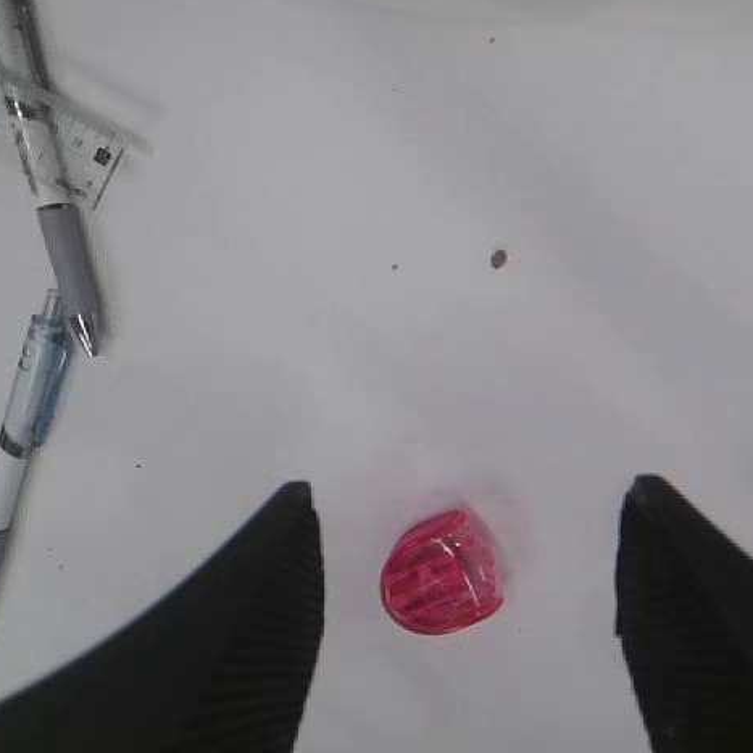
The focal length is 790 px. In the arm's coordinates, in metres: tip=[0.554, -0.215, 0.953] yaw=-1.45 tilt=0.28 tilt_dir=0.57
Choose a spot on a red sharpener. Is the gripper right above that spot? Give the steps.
Red sharpener: pixel (442, 573)
Where the gripper would land: (513, 326)
Offset right in the image ≈ -0.023 m
Offset up in the image ≈ -0.084 m
Image right, in the arm's axes = (cos(yaw), sin(yaw)) = (cos(-1.45), sin(-1.45)) = (0.121, -0.993)
Image up, in the arm's axes = (-sin(yaw), cos(yaw)) = (0.993, 0.121)
Move = offset right × image right + offset up × image up = -0.023 × (0.121, -0.993) + (-0.084) × (0.993, 0.121) = (-0.086, 0.013) m
New position = tip + move = (0.554, -0.215) + (-0.086, 0.013) = (0.468, -0.202) m
Distance to move = √((-0.086)² + 0.013²) = 0.087 m
Lined up (within 0.02 m)? 0.087 ≥ 0.02, so no
